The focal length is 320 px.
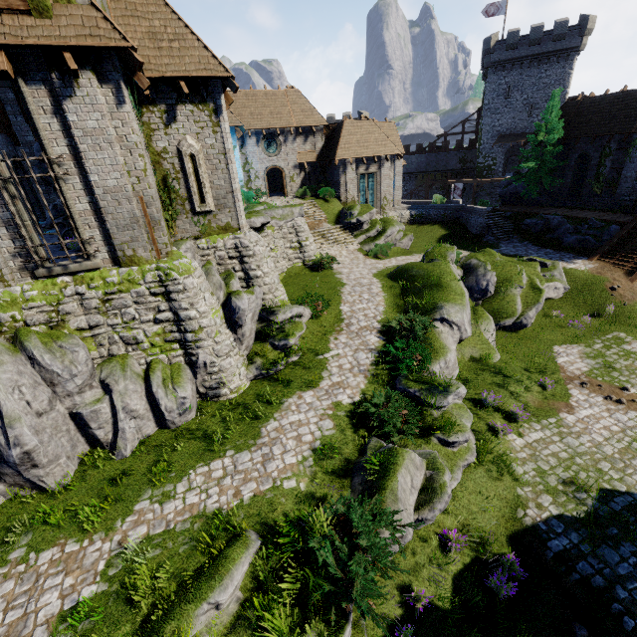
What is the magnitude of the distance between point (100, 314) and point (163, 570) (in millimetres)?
7566

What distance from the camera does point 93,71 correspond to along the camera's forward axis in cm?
841

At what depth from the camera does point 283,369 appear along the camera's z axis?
13.3 m

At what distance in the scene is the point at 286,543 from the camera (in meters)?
7.69

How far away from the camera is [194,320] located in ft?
36.2

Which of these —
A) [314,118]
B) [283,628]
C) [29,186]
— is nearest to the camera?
[283,628]

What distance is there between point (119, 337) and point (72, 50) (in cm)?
793

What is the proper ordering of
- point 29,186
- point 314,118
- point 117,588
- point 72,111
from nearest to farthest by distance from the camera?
point 117,588
point 72,111
point 29,186
point 314,118

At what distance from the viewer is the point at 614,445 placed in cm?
1130

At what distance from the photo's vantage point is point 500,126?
4547 cm

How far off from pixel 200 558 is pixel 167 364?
6190 mm

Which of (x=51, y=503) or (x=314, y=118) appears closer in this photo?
(x=51, y=503)

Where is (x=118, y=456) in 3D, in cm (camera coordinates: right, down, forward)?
(-617, 426, 985)

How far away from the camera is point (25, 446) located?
8336mm

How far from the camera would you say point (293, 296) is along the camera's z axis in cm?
1850

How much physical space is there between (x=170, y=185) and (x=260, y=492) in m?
11.6

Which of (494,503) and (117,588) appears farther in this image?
(494,503)

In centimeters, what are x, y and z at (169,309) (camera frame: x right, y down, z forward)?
(-510, -32, 1092)

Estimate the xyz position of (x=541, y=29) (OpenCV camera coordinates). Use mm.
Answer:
(27449, -35518, 39125)

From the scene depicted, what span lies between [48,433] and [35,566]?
3.15m

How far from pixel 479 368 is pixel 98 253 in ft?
52.7

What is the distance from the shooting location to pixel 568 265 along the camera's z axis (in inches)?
886

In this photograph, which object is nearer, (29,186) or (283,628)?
(283,628)
